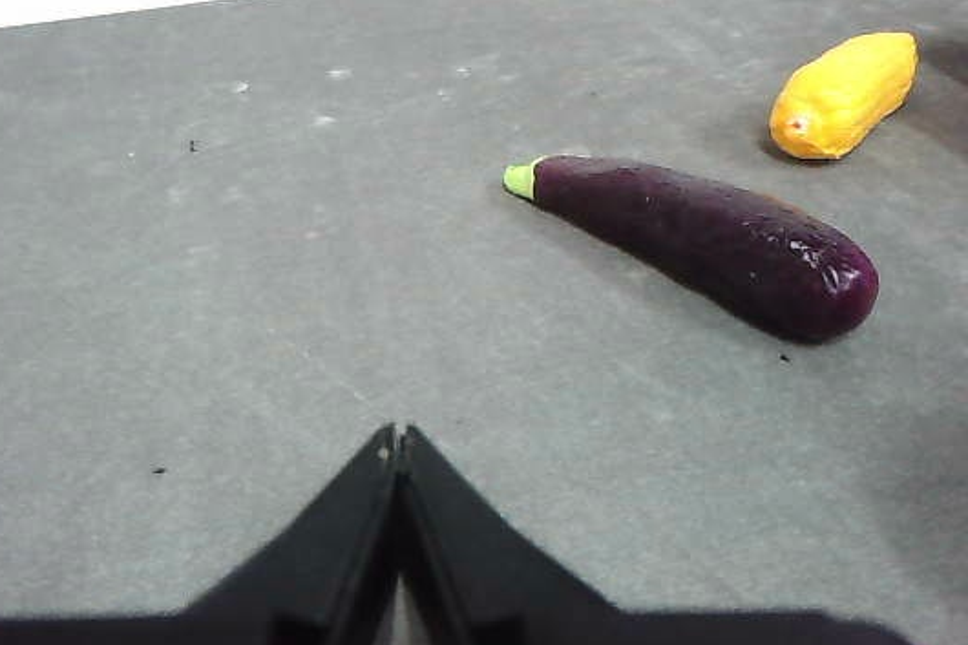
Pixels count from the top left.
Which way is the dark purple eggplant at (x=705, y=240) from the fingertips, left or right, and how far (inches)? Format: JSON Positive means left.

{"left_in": -4.5}

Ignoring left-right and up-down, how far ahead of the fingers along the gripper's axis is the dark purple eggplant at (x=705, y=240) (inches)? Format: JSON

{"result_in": 7.2}

